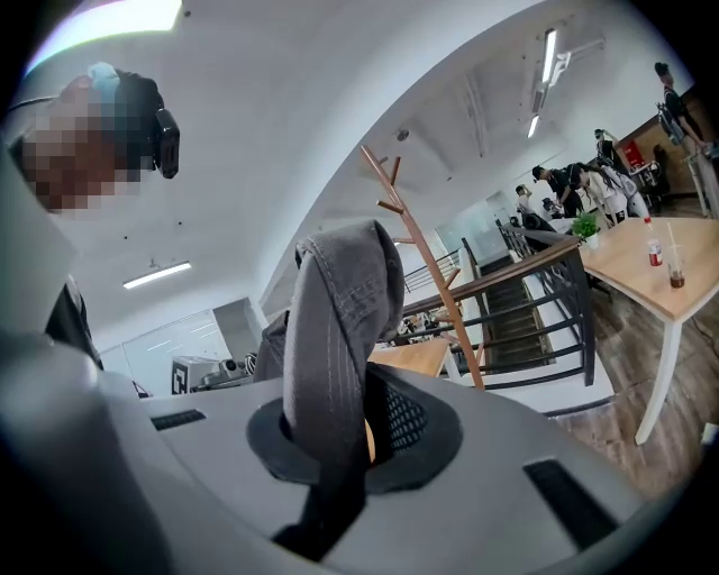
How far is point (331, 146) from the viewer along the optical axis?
1117 mm

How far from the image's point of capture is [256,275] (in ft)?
11.003

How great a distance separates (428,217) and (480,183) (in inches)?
91.55

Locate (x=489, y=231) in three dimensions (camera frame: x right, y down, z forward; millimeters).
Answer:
(4849, -1961, 5387)

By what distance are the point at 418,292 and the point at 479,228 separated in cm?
355.1

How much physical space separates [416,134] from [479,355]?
3.838 metres

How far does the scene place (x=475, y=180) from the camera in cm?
468.6

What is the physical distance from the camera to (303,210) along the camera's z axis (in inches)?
59.94

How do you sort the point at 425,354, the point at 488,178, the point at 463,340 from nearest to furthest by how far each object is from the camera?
the point at 463,340 → the point at 425,354 → the point at 488,178

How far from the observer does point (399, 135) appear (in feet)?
5.870

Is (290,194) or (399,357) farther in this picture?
(290,194)

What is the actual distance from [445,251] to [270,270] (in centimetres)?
612.2

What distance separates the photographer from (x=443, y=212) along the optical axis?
6051mm

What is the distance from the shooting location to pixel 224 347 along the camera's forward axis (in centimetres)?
277.0

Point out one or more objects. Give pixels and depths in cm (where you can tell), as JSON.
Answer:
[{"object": "grey fabric", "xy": [337, 326]}, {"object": "coat rack", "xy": [425, 252], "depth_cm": 50.2}]

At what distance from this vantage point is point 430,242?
6.476 metres

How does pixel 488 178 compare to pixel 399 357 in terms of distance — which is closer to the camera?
pixel 399 357

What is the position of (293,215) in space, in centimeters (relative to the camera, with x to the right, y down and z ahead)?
(-72.3, -74.0, 168.7)
